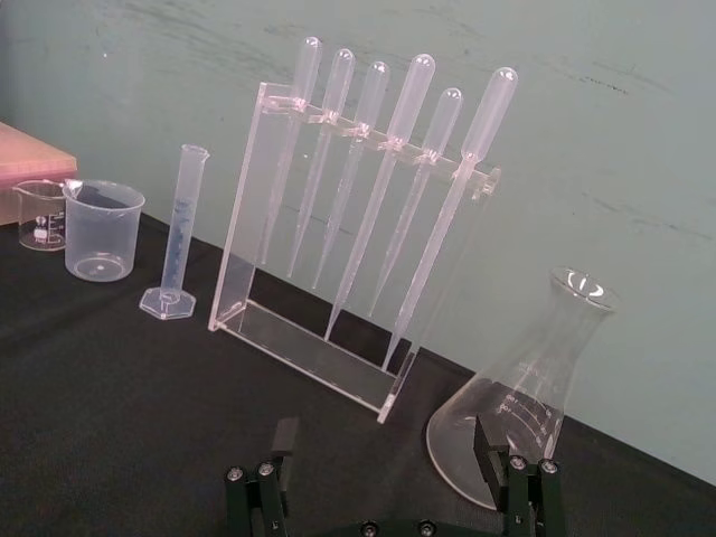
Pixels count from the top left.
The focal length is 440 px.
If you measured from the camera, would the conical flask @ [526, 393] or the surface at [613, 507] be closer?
conical flask @ [526, 393]
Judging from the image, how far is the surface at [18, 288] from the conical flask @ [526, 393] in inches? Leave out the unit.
14.1
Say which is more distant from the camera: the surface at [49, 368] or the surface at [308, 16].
surface at [308, 16]
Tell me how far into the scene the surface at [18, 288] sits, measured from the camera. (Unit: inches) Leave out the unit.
12.6
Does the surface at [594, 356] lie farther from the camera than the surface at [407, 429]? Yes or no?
Yes.
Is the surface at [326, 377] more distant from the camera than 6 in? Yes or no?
Yes.
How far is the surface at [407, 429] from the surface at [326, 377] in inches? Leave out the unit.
2.8
